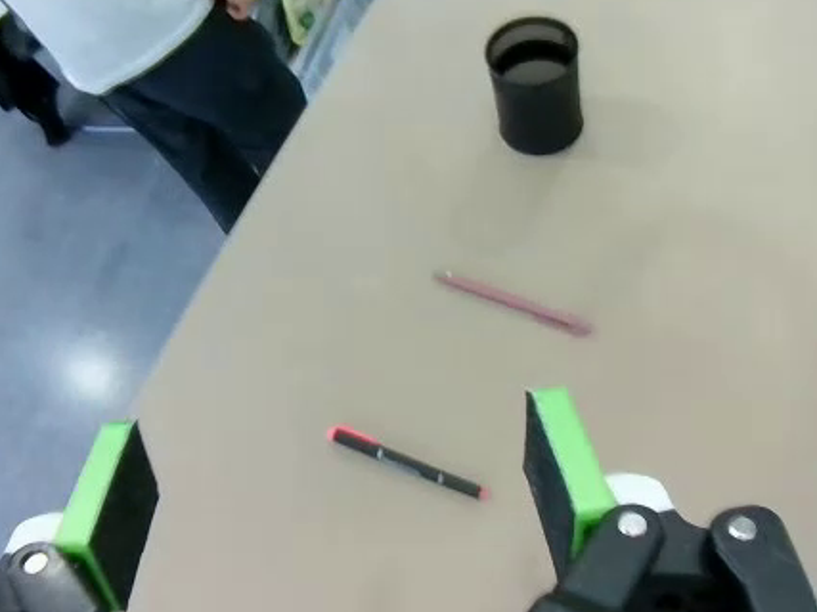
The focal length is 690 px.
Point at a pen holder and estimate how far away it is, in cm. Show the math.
Location: (529, 52)
Endpoints: (529, 17), (539, 153)
Size in the image = √((539 − 529)² + (153 − 17)²) = 136 px
True size ≈ 12.4 cm
Depth = focal length × true size / size in the image = 690 × 12.4 / 136 = 62.9 cm
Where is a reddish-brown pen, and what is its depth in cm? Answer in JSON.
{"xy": [567, 322], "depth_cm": 53.2}
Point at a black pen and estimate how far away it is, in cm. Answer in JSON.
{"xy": [347, 437], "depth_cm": 53.8}
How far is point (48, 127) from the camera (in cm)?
237.0
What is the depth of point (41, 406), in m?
1.85
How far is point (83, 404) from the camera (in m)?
1.80
